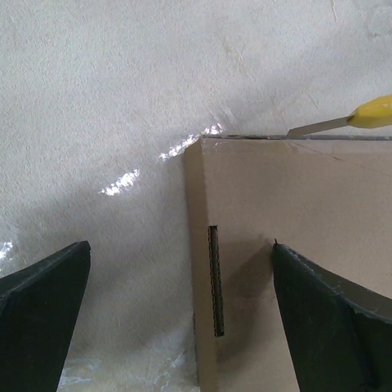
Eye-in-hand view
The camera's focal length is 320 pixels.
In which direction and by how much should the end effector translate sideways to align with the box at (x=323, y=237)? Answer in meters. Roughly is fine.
0.07 meters right, more or less.
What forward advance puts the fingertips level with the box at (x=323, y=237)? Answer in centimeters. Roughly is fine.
Something like 1 centimeter.
